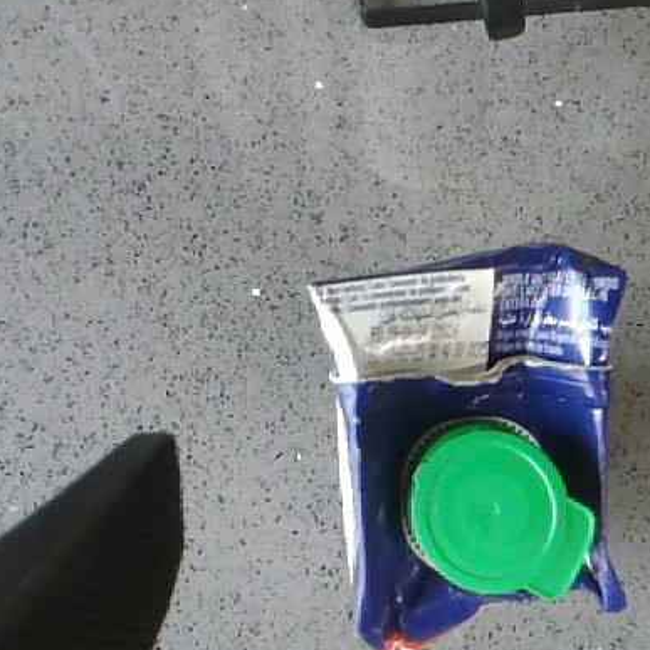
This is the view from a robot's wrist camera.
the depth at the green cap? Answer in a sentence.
The green cap sits 16.9 centimetres from the camera.
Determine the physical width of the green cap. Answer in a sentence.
Edge to edge, the green cap spans 3.9 centimetres.
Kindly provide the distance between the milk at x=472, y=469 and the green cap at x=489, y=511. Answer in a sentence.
A straight line from the milk to the green cap would be 0.9 centimetres long.
